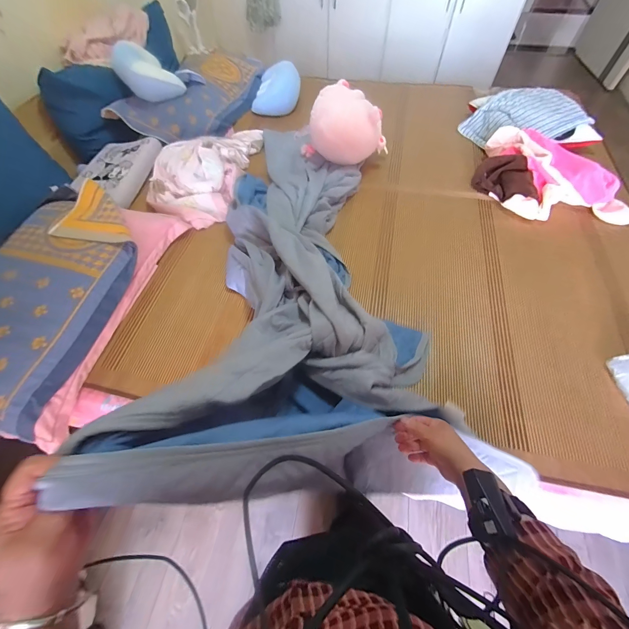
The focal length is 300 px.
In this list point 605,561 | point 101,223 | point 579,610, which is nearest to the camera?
point 579,610

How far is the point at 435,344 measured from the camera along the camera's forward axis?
0.775 meters

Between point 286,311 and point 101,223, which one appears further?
point 101,223

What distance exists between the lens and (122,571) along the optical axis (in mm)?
971

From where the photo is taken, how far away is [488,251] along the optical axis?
0.905m

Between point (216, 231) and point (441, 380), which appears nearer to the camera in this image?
point (441, 380)

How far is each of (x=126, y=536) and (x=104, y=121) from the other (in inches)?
62.74

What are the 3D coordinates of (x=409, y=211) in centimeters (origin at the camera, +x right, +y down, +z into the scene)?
(32.8, -35.5, 103.5)

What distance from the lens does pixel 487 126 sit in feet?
3.838

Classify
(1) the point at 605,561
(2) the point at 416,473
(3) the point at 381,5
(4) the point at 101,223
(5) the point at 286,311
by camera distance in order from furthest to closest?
(3) the point at 381,5 > (1) the point at 605,561 > (4) the point at 101,223 > (5) the point at 286,311 > (2) the point at 416,473

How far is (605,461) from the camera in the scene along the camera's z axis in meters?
0.594

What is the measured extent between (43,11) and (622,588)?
2783mm

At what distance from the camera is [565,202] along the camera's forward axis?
101.3cm

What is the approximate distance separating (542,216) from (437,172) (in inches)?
15.26

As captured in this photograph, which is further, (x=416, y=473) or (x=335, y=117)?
(x=335, y=117)

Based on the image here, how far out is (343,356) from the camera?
671 mm

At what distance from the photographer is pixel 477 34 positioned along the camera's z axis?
1.929 metres

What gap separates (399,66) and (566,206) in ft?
6.002

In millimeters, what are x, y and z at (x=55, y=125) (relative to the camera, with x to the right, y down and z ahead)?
(-1016, -742, 1175)

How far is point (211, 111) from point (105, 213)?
652mm

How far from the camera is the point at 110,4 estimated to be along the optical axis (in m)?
1.280

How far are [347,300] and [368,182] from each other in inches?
22.28

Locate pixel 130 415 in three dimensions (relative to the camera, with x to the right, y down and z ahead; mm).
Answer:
(-193, 106, 314)
